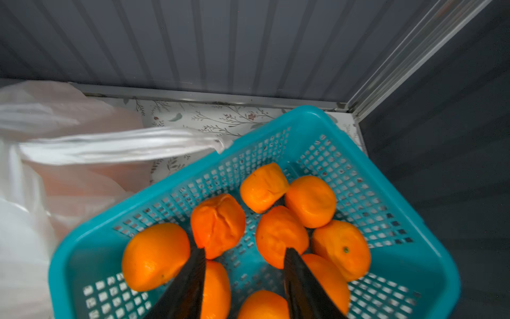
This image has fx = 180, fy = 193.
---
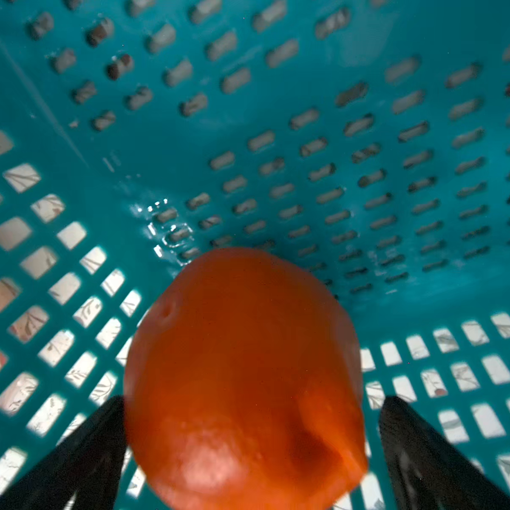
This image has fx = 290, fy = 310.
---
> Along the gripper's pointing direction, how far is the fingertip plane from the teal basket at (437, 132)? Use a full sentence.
The approach-axis offset between the TCP and the teal basket at (437, 132) is 1.5 inches.
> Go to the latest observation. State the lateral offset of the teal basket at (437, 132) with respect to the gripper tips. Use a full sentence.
Compared with the fingertips, the teal basket at (437, 132) sits off to the side by 2.3 inches right.
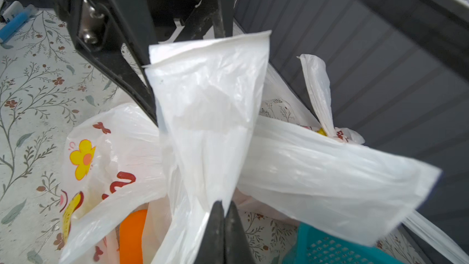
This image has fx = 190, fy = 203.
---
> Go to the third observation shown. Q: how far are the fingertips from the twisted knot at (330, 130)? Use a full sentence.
The straight-line distance between the gripper tips and the twisted knot at (330, 130) is 10.8 inches.
